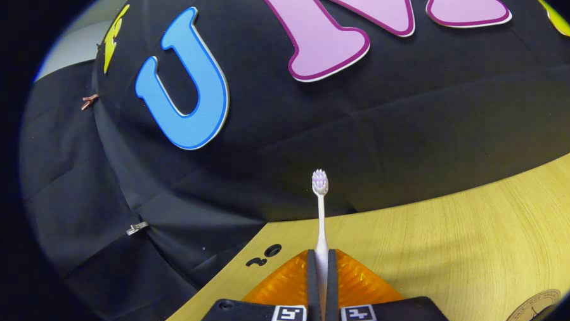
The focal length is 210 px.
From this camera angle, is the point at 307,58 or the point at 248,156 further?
the point at 248,156

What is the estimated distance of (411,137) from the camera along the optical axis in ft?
0.877

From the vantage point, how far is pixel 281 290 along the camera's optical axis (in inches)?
3.25

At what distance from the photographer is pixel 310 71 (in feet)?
0.856

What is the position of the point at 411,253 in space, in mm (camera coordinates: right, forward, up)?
(203, 257, -177)

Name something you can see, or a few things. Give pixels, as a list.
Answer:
- upright white toothbrush [320,214]

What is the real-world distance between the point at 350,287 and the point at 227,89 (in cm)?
35.3

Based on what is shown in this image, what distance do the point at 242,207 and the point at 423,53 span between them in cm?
57.9

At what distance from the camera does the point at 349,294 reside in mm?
74

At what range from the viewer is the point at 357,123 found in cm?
29.0

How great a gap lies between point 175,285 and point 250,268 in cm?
51.7

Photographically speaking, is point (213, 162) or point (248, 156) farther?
point (213, 162)

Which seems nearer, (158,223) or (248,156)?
(248,156)

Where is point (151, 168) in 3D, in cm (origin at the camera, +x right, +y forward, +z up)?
(-44.4, 56.6, -2.7)

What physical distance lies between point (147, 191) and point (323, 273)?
2.382 feet

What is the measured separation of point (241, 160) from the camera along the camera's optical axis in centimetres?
43.1

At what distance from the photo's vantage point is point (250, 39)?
0.860ft

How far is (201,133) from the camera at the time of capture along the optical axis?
0.411 metres
